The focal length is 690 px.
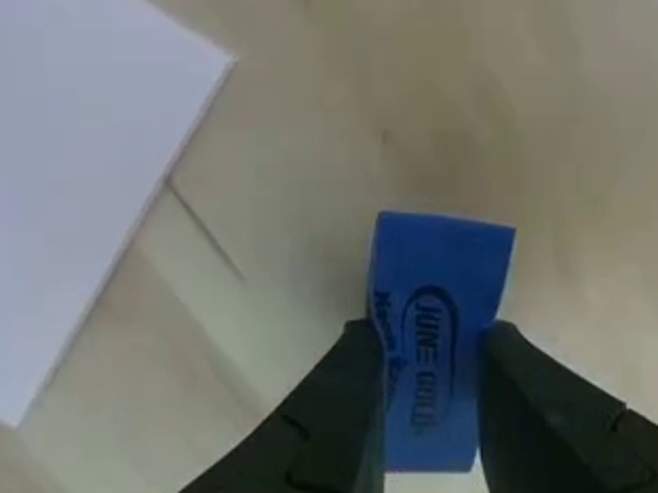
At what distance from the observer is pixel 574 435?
68mm

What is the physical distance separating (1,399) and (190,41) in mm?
71

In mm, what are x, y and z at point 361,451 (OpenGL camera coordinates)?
(3, -19, -65)

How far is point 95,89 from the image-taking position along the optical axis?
0.10 meters

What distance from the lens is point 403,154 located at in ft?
0.34

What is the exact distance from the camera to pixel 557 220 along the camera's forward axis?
4.18 inches

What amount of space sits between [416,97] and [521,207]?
0.079ft

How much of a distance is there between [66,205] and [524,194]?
0.07m

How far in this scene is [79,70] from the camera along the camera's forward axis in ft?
0.34

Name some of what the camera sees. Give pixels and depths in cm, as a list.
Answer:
- small blue eraser [441,289]: 9.9 cm

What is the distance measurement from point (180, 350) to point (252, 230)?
0.03 meters

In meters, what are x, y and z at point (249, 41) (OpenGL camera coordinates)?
(-0.011, 0.030, -0.100)

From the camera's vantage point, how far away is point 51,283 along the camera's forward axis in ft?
0.37

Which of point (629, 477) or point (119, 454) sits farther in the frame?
point (119, 454)

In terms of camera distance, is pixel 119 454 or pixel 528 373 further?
pixel 119 454

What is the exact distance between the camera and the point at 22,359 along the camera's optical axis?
119mm

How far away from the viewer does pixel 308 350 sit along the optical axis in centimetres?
11.8
